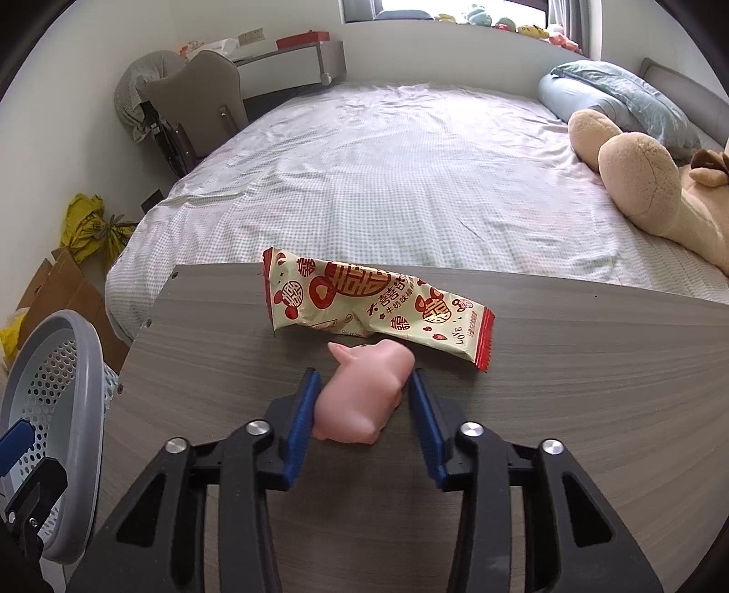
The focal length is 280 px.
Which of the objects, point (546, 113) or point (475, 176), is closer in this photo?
point (475, 176)

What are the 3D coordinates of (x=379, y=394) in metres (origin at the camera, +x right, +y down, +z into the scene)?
(0.006, 0.033, 0.100)

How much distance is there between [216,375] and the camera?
0.139 metres

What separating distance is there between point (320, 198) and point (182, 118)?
1024mm

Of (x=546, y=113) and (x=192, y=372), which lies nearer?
(x=192, y=372)

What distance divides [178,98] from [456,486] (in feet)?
4.366

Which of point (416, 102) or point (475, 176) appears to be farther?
point (416, 102)

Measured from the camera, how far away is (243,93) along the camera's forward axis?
0.924 metres

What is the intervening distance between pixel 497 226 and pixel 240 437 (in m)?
0.367

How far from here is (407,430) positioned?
4.53 inches

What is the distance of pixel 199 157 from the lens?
39.16 inches

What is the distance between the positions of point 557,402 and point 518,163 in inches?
20.72

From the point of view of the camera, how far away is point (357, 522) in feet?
0.300

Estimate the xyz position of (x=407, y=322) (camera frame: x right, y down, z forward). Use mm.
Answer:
(20, 8, 132)

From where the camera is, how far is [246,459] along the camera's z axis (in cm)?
6.1

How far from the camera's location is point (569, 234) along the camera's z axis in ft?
1.050

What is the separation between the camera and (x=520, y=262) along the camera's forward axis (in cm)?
29.3

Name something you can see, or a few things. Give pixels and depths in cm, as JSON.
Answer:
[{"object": "snack wrapper", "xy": [369, 305], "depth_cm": 13.5}, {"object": "wooden table", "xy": [546, 410], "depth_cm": 11.0}, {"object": "pink toy pig", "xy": [364, 394], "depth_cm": 10.0}]
